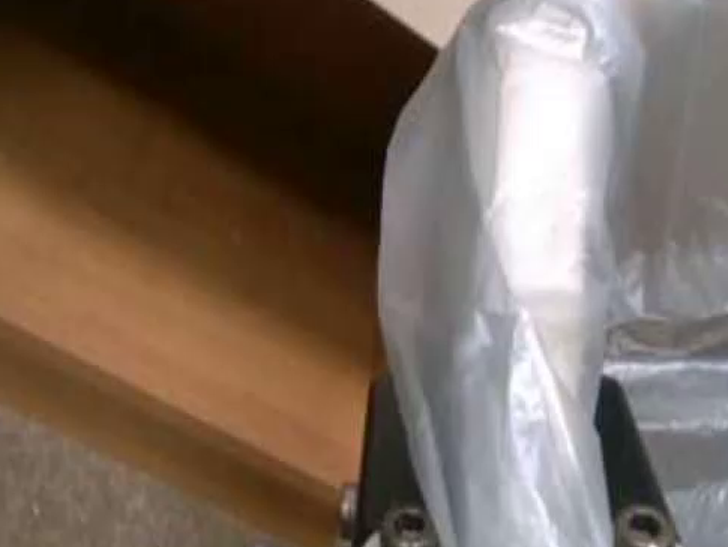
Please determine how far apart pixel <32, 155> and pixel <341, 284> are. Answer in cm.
20.1
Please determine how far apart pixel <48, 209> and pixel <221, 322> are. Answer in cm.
10.7
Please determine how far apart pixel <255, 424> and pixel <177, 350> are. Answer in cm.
5.4
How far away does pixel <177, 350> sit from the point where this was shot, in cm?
42.1
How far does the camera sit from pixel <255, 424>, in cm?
41.7
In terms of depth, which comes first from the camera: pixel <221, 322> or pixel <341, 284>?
pixel <221, 322>
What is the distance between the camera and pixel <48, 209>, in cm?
43.5
